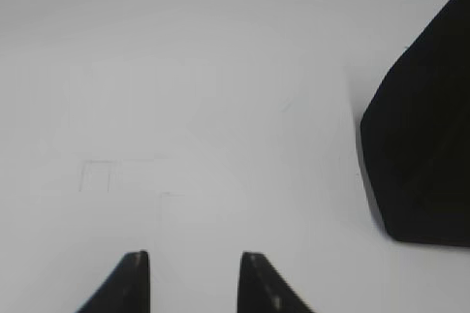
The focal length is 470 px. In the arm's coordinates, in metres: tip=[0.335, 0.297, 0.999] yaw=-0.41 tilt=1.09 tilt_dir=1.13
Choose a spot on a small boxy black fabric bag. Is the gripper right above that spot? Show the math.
Small boxy black fabric bag: at (432, 156)
Where the gripper would land: below the picture
Offset right in the picture ~ 0.186 m
Offset up in the picture ~ 0.187 m
Picture right, in the arm's axes = (cos(yaw), sin(yaw)) = (cos(-0.41), sin(-0.41)) = (0.917, -0.399)
Picture up, in the arm's axes = (-sin(yaw), cos(yaw)) = (0.399, 0.917)
Move = offset right * picture right + offset up * picture up = 0.186 * (0.917, -0.399) + 0.187 * (0.399, 0.917) = (0.245, 0.097) m
Target = tip + move = (0.335, 0.297) + (0.245, 0.097) = (0.580, 0.394) m
Distance to move = sqrt(0.245**2 + 0.097**2) = 0.264 m
Lined up (within 0.02 m)? 0.264 >= 0.02, so no
